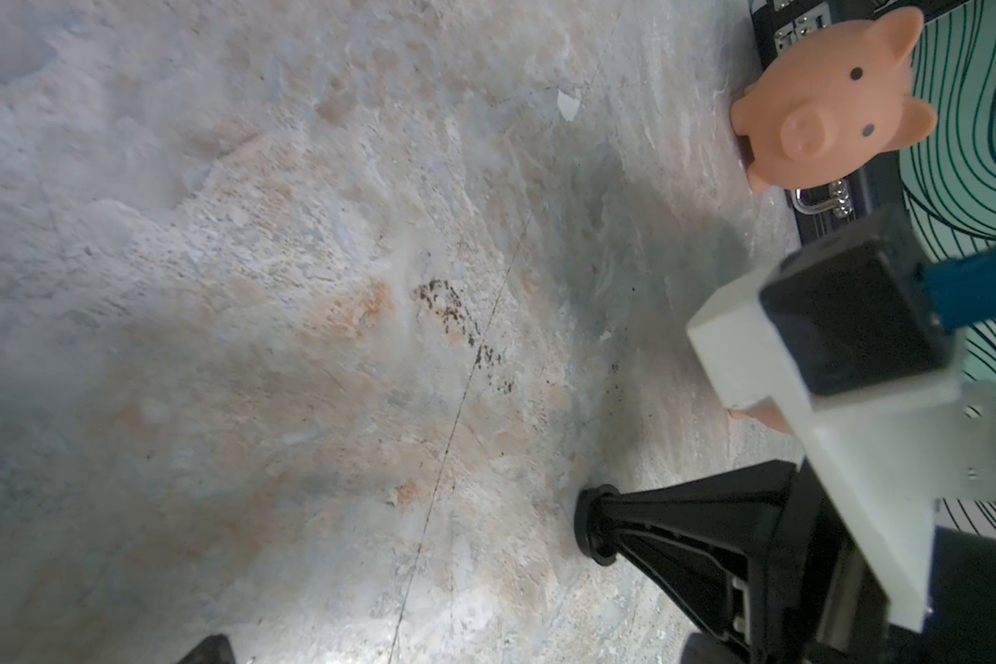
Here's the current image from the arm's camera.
On the wrist cam picture, the peach-pink piggy bank at x=829, y=108 is away from where the fingers aim, vertically, by 11.7 cm up.
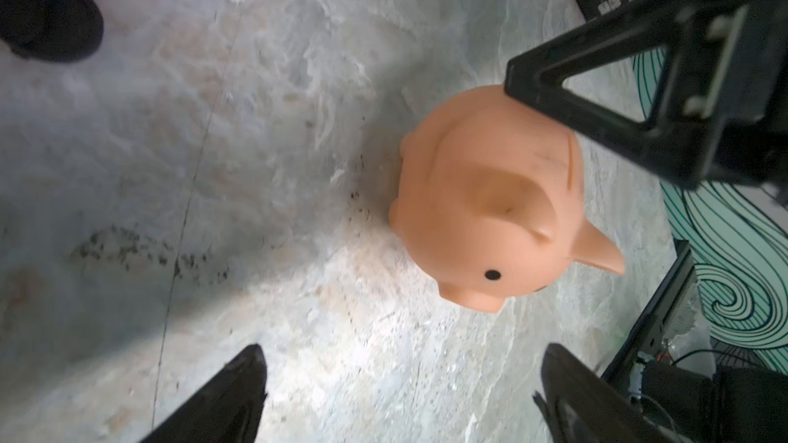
On the wrist cam picture, the peach-pink piggy bank at x=488, y=220 is away from where the fingers aim, vertically, by 1.9 cm up.
